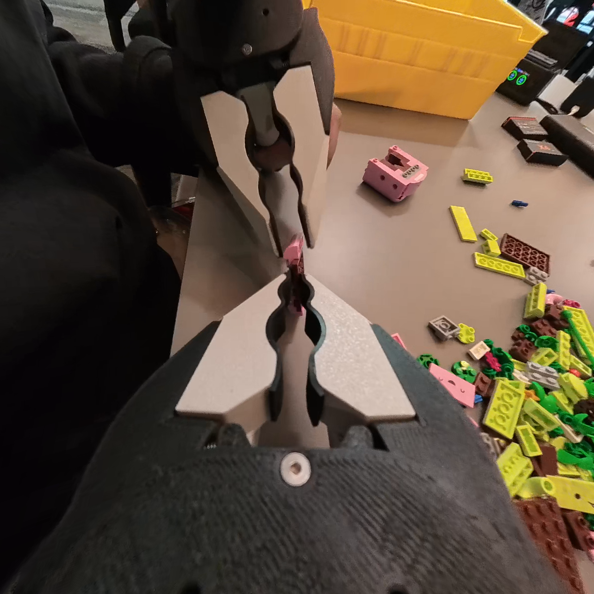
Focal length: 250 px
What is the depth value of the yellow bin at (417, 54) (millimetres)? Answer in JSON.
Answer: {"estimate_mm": 311}
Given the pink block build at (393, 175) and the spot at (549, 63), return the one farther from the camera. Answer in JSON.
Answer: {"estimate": "spot at (549, 63)"}
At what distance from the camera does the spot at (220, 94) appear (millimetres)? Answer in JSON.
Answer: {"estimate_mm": 146}
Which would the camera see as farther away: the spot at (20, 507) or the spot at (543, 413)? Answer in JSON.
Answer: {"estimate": "spot at (543, 413)"}
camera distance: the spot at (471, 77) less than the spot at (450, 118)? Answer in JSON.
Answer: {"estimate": true}
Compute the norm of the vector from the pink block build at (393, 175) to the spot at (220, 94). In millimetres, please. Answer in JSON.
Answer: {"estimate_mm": 172}
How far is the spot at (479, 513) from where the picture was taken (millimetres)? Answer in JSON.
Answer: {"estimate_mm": 48}
